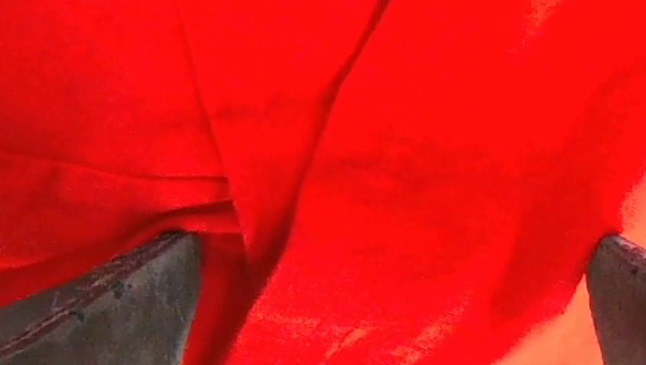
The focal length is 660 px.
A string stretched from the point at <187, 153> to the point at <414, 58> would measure 5 cm.
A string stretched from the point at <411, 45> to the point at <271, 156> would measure 4 cm.
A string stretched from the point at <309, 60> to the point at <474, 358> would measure 10 cm.
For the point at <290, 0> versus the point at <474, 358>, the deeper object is the point at <474, 358>.
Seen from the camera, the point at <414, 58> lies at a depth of 13 cm.
